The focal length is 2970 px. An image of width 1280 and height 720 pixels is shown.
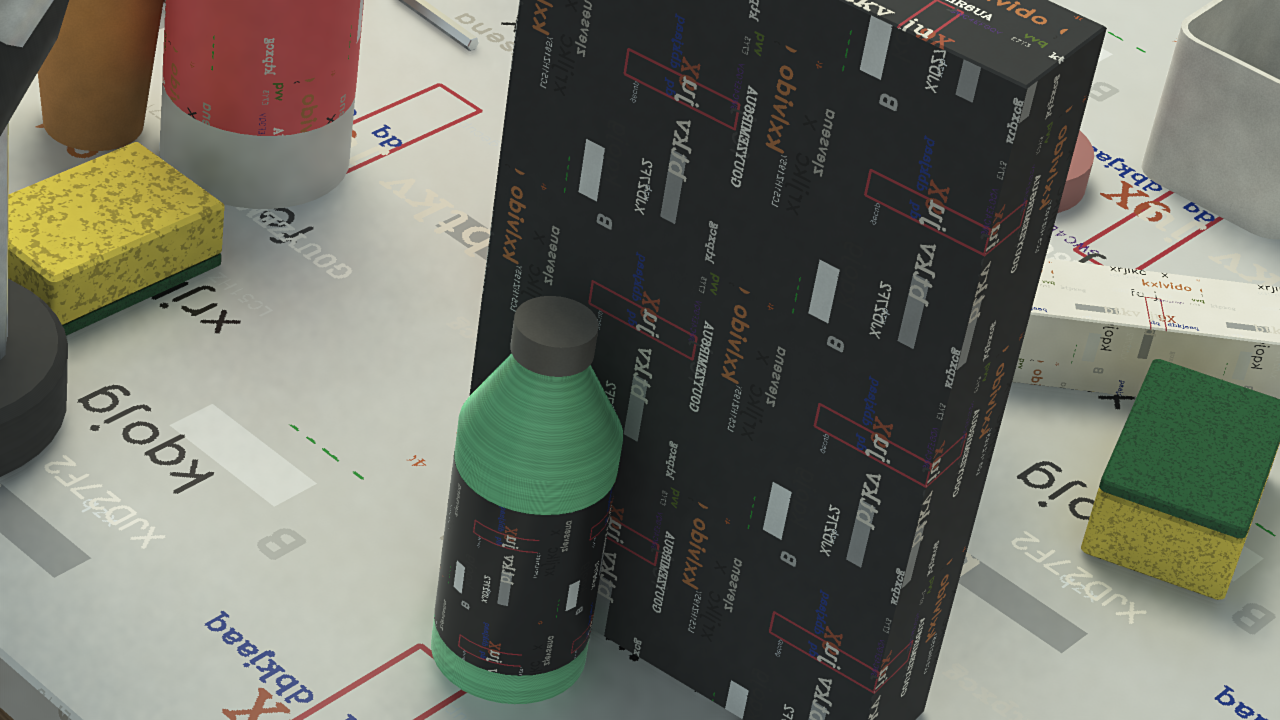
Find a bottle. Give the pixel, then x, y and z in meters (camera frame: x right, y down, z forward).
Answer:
[528,513], at (-0.040, 0.055, 1.063)

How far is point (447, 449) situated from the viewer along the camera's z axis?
123.4 cm

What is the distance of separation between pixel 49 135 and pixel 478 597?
15.80 inches

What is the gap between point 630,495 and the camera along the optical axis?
111.1cm

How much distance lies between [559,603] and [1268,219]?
0.503 m

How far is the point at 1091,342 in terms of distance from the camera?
1307 mm

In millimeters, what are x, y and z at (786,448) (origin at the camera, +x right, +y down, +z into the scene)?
(52, 31, 1052)

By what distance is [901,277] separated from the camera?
3.235 feet

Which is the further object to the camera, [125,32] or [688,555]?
[125,32]

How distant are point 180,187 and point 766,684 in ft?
1.201

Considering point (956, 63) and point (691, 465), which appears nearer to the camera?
point (956, 63)

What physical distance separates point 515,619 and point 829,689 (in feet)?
0.389

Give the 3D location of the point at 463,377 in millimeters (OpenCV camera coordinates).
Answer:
(-76, 7, 1273)

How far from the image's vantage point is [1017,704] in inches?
45.58

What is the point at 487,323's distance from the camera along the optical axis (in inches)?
43.92

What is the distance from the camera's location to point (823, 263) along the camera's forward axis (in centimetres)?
100.3

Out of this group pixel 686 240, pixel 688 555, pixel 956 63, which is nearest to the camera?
pixel 956 63

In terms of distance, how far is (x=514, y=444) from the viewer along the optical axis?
41.43 inches
